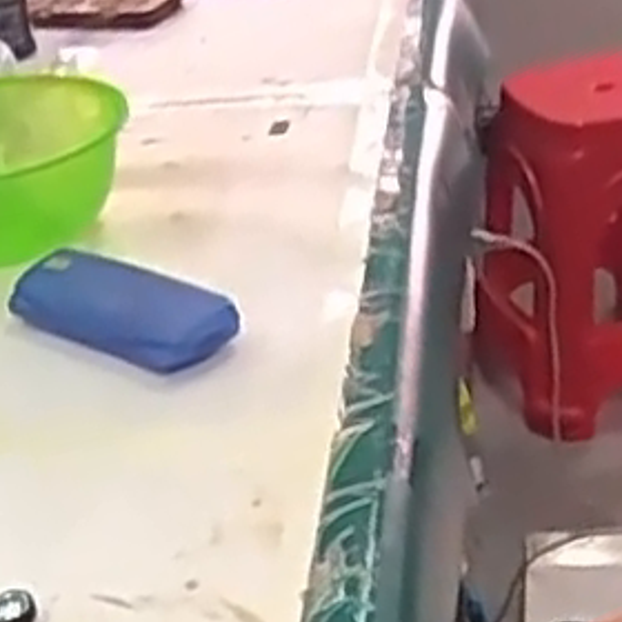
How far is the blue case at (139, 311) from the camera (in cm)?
79.3
